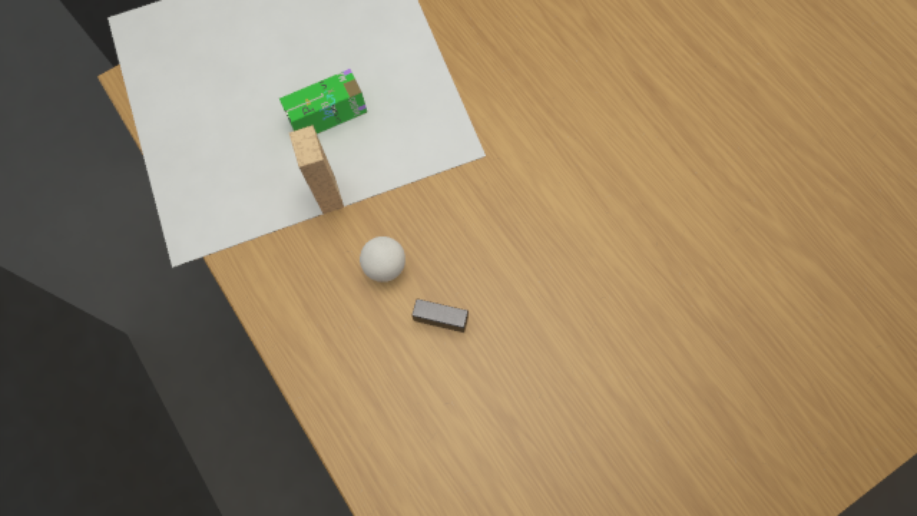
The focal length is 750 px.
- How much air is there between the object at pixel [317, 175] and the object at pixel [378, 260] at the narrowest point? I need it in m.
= 0.062
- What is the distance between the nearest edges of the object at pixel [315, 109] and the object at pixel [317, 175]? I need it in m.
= 0.059
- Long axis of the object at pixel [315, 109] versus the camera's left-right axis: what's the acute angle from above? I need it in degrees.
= 25
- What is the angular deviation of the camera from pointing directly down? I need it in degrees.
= 20
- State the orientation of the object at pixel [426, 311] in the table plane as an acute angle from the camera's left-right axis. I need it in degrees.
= 14
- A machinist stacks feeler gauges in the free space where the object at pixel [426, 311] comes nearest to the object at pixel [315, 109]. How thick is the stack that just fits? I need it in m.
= 0.245
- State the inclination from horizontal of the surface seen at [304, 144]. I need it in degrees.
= 0
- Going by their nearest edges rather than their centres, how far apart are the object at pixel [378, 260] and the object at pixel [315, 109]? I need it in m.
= 0.164
